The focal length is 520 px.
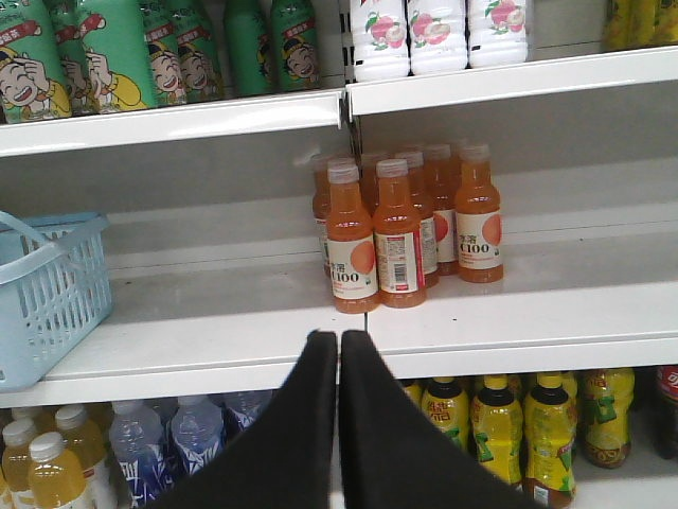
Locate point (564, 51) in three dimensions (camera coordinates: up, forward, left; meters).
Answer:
(0.285, 0.792, -0.345)

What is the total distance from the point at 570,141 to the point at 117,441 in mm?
817

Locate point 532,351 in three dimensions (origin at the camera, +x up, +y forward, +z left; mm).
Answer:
(-122, 576, -216)

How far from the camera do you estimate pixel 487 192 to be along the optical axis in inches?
28.49

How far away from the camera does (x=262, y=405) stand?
80.9 cm

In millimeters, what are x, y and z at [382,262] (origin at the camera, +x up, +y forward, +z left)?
(-30, 689, -63)

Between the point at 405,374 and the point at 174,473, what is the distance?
0.414 metres

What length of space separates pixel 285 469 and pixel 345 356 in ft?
0.123

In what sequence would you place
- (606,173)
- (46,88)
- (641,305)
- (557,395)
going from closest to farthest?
(46,88)
(641,305)
(557,395)
(606,173)

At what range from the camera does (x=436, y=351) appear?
1.935 feet

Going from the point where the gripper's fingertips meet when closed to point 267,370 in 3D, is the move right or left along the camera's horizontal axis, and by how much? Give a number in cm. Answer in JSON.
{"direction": "left", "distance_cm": 7.9}

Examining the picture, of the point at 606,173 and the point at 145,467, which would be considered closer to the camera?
the point at 145,467

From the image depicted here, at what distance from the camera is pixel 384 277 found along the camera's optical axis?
69.6 cm

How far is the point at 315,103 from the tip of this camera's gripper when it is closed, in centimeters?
42.3

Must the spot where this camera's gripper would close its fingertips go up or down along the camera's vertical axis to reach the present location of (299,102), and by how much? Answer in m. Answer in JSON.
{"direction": "up", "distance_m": 0.164}

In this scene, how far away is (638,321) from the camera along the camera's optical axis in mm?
598

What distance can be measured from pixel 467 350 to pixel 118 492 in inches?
23.90

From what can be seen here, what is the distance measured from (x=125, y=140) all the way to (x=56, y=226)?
13.59 inches

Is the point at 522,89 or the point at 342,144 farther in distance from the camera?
the point at 342,144

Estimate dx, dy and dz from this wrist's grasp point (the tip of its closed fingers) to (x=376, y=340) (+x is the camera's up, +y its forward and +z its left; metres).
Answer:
(-0.091, 0.503, -0.049)

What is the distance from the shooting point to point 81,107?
607 mm

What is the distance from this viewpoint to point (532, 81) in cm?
48.6

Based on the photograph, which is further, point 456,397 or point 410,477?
point 456,397

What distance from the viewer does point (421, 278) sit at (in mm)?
701

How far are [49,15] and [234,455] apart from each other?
639mm

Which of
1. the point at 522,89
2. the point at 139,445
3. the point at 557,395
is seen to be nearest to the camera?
the point at 522,89

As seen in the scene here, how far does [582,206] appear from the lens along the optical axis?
2.850 feet
